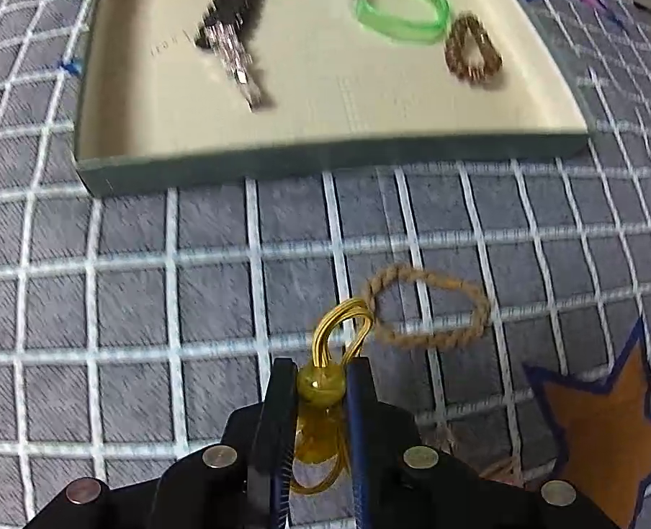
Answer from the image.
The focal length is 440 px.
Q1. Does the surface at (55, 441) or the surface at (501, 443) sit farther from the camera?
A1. The surface at (501, 443).

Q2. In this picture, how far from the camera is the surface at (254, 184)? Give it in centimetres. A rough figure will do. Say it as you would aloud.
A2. Twenty-two centimetres.

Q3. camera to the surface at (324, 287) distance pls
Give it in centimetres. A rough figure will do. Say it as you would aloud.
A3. Twenty-one centimetres.

